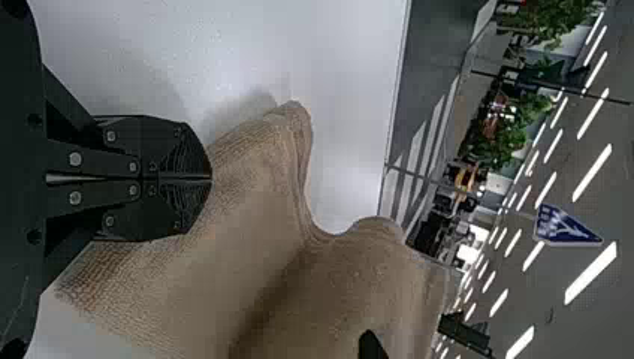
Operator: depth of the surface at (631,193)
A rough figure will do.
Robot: 4.2 m
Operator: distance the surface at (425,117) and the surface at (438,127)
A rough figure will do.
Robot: 1.3 m
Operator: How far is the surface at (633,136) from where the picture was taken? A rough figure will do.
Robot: 4.8 m
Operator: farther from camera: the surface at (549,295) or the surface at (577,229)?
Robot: the surface at (549,295)
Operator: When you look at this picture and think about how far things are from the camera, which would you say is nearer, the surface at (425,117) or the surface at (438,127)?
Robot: the surface at (425,117)
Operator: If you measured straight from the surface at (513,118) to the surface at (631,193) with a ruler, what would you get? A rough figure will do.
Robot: 8.5 m
